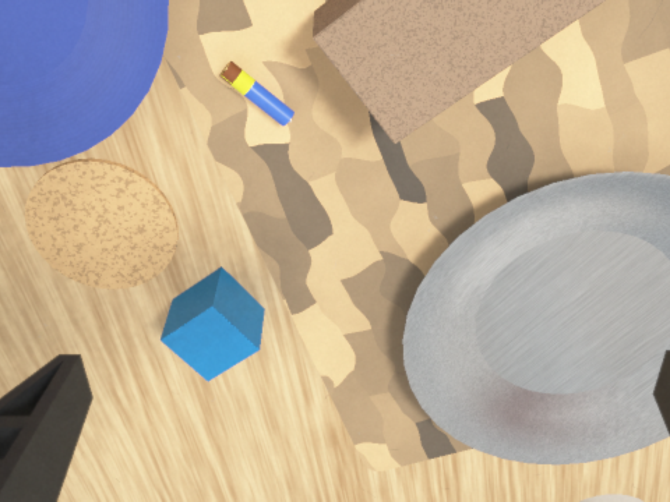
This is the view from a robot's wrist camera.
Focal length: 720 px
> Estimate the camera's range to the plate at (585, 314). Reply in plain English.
The distance from the camera to the plate at (585, 314) comes out to 48 cm.
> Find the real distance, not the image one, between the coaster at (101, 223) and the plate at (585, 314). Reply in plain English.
The coaster at (101, 223) and the plate at (585, 314) are 32 cm apart.
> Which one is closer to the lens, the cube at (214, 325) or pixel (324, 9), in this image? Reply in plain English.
For the cube at (214, 325) versus pixel (324, 9), closer to the camera is pixel (324, 9).
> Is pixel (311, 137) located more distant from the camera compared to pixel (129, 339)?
no
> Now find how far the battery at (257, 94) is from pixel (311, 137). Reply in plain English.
The battery at (257, 94) lies at a distance from pixel (311, 137) of about 4 cm.
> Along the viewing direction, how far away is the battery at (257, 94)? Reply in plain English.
The camera is separated from the battery at (257, 94) by 39 cm.
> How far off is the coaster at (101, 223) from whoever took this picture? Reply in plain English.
From the lens, the coaster at (101, 223) is about 44 cm away.
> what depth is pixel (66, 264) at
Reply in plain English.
Pixel (66, 264) sits 45 cm from the camera.
